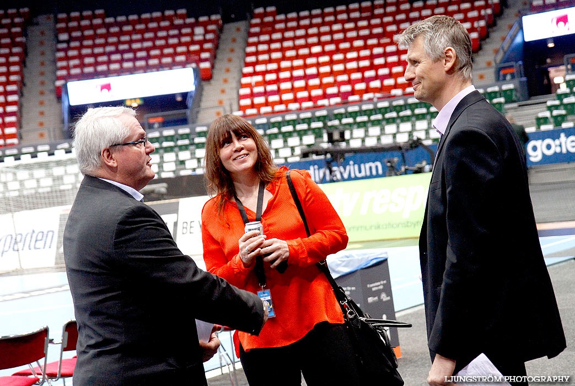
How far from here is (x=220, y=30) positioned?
23.3 m

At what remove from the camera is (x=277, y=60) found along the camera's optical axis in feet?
67.3

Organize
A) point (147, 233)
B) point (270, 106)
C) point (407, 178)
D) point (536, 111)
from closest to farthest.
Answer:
1. point (147, 233)
2. point (407, 178)
3. point (536, 111)
4. point (270, 106)

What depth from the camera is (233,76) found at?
2103cm

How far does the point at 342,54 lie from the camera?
19.7 meters

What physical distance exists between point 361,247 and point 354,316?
585 centimetres

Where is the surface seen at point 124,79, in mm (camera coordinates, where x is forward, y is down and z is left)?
(20516, -4315, 6216)

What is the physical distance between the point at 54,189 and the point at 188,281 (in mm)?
7482

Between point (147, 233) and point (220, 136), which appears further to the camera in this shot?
point (220, 136)

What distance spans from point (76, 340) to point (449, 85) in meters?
2.81

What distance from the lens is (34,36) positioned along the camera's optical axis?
23.5 m

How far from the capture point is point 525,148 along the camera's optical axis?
455 inches

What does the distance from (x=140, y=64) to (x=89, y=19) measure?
14.4 feet

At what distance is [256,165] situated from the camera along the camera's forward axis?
7.86 feet

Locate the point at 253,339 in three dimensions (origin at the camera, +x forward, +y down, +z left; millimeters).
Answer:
(2160, 587, 137)

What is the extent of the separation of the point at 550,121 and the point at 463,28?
13.3 m

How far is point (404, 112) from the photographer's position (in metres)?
14.5

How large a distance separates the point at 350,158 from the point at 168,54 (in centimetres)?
1199

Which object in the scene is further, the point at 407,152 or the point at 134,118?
the point at 407,152

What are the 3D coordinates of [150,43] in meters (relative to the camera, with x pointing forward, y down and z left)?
(21.89, -6.08, 5.58)

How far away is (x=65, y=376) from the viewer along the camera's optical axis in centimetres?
338

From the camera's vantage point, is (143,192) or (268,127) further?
(268,127)

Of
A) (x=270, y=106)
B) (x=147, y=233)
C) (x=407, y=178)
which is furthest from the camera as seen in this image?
(x=270, y=106)
